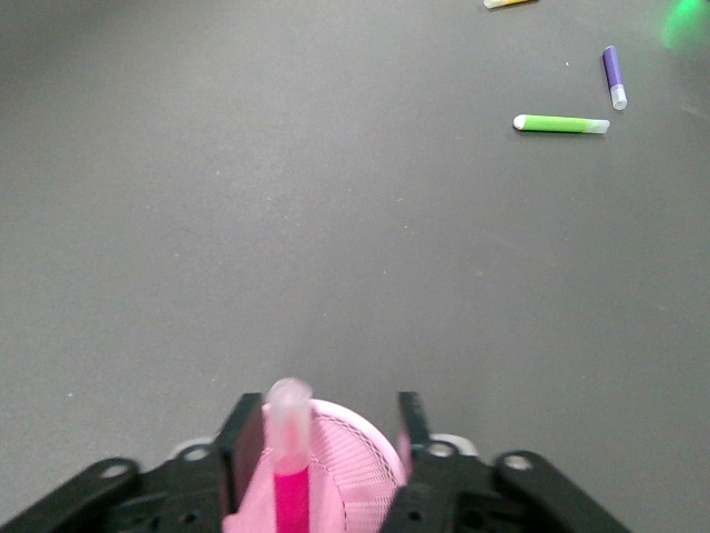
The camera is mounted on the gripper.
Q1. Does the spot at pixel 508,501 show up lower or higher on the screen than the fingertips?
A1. Lower.

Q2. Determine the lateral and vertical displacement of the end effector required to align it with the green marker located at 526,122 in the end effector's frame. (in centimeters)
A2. Right: 19.2 cm / up: 19.6 cm.

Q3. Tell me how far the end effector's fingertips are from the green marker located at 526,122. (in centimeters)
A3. 42.1 cm.

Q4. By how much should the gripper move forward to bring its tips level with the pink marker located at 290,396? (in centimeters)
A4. 1.0 cm.

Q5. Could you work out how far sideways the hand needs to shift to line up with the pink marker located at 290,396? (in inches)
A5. Left: 0.7 in.

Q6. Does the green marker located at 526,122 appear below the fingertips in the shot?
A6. No.

